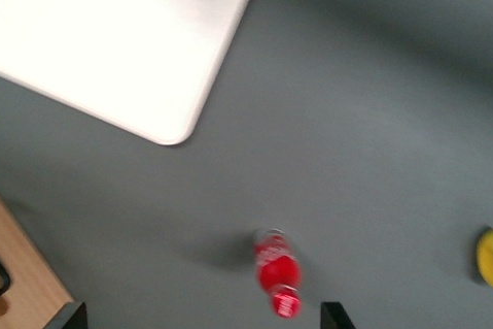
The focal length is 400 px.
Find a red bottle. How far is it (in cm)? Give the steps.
Position in the image: (277, 266)
Edge pixels: (256, 275), (299, 271)
Size in the image = √((299 - 256)² + (275 - 271)²) = 43 px
True size ≈ 5.2 cm
Distance from the camera = focal length × true size / size in the image = 400 × 5.2 / 43 = 48.4 cm
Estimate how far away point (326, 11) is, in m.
0.540
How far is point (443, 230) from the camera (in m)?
0.583
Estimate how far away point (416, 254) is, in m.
0.590
